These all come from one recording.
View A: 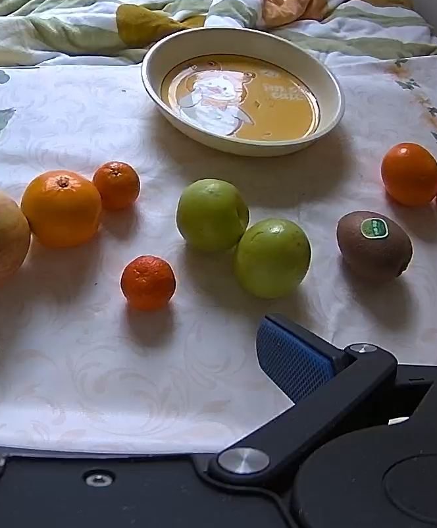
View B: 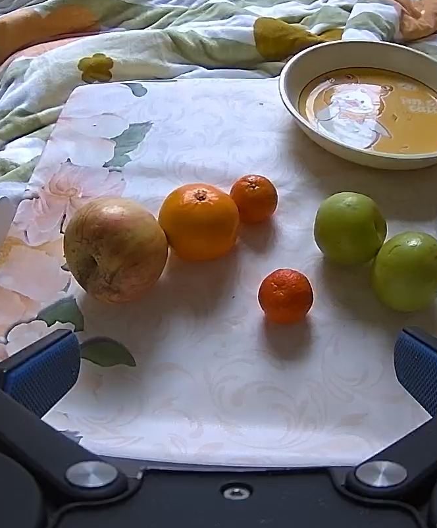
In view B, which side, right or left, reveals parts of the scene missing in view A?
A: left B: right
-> A: left
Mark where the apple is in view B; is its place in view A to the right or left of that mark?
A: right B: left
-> B: left
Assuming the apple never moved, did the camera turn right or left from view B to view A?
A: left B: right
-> B: right
